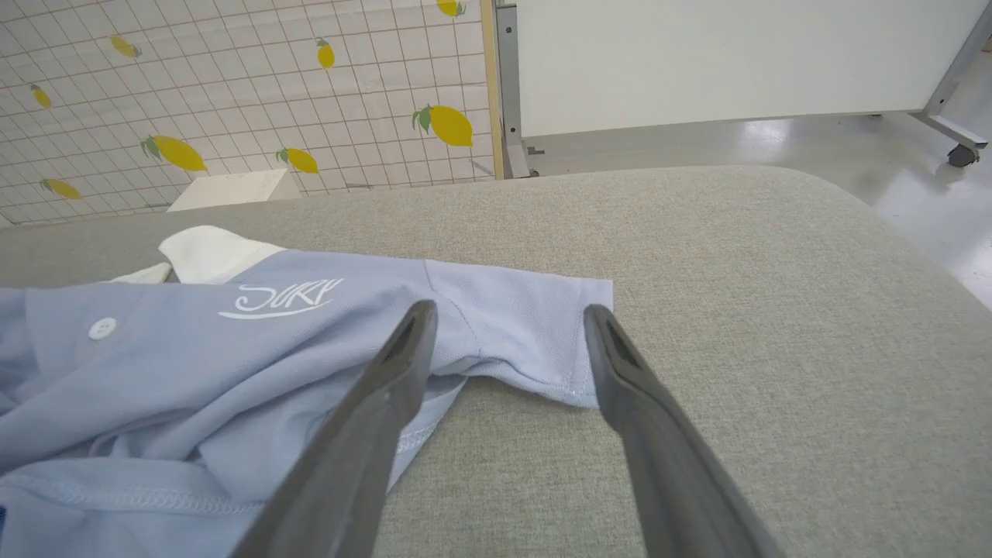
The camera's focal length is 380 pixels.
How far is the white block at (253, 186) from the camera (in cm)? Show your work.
Actual span ≈ 24.2 cm
Edges: (180, 194), (295, 182)
Span in pixels = √((295 - 180)² + (194 - 182)²) = 116 px
Distance = focal length · actual span / span in pixels = 380 · 24.2 / 116 = 79.3 cm
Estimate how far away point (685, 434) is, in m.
0.067
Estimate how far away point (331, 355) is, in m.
0.163
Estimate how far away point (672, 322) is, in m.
0.214
